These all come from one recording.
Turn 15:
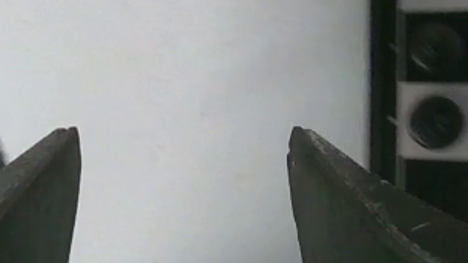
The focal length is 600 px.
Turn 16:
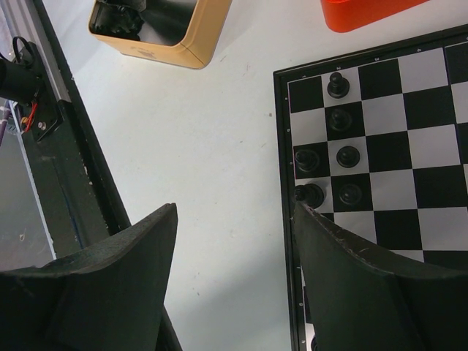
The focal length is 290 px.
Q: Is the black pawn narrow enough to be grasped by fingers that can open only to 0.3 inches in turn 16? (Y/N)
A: N
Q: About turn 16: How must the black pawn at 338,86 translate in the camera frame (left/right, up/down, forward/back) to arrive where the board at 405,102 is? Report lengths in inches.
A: 2.3 inches to the right, 0.7 inches down, 0.4 inches back
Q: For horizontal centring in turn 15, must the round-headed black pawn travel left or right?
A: Left
